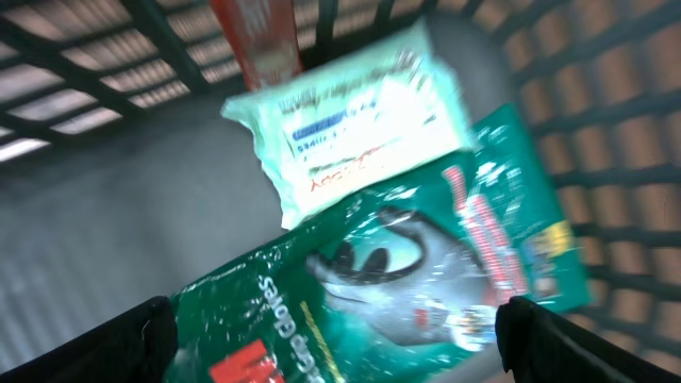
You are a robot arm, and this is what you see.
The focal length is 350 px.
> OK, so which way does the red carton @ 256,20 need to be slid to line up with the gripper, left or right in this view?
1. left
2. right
2
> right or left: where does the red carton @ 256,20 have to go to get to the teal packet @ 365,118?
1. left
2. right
2
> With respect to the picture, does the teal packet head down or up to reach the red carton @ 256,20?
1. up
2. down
1
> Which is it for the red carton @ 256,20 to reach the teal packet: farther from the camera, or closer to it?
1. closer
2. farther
2
